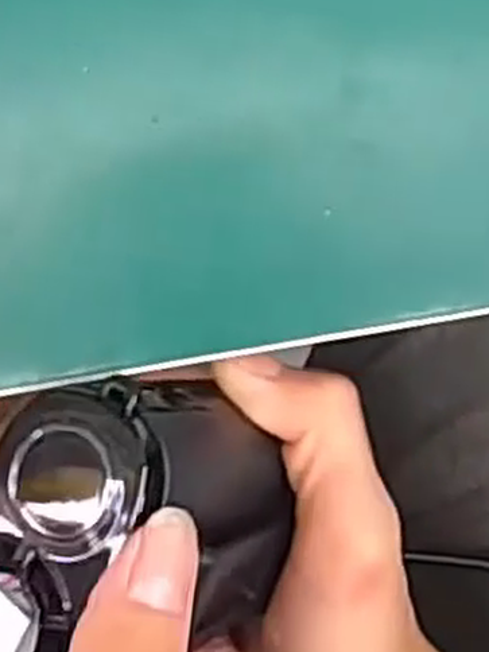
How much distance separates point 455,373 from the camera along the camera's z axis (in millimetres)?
414

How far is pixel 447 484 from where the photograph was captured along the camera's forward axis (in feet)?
1.335

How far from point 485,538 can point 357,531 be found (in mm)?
174

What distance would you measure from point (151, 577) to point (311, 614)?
5.8cm

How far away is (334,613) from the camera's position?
0.243 metres

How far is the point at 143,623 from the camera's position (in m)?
0.200

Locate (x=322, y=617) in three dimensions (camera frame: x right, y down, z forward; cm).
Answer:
(1.8, 6.6, 24.5)

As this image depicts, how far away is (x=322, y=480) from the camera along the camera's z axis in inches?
9.70

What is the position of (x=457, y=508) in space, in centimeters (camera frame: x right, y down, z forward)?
(8.2, 7.0, 40.5)

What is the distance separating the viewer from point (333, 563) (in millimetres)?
243

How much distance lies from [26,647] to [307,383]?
0.271ft

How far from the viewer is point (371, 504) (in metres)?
0.245

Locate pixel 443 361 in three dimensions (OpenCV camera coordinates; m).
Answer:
(0.079, 0.014, 0.416)

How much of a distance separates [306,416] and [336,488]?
1.8 cm

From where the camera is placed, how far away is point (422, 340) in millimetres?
418

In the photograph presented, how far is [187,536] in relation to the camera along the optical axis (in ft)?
0.682
